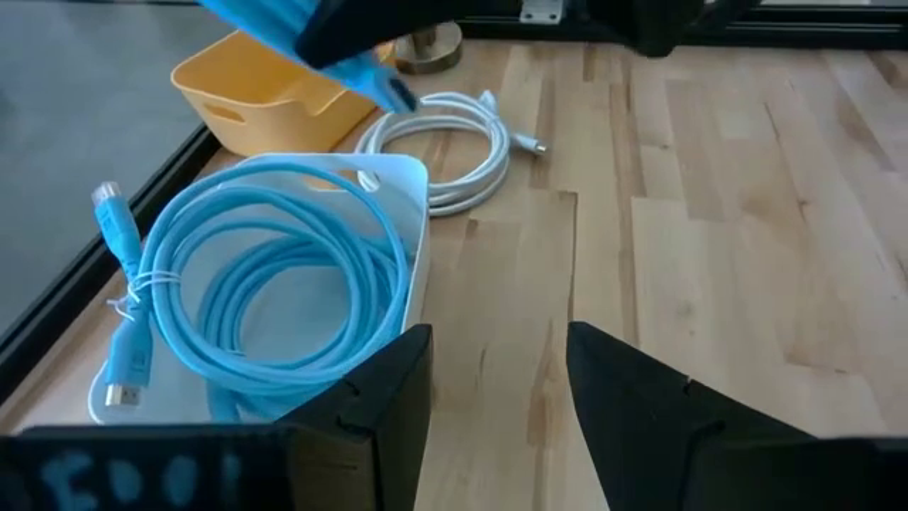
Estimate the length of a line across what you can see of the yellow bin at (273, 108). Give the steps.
Physical size ≈ 15.4 cm
Edges: (182, 63), (336, 144)
Size in the image = √((336 - 182)² + (144 - 63)²) = 174 px
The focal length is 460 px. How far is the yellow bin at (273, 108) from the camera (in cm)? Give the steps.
Depth = focal length · physical size / size in the image = 460 · 15.4 / 174 = 40.7 cm
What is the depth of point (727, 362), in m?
0.289
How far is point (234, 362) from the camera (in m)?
0.230
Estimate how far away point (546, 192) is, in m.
0.408
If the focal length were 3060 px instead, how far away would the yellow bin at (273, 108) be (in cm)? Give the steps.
Depth = focal length · physical size / size in the image = 3060 · 15.4 / 174 = 270.8 cm
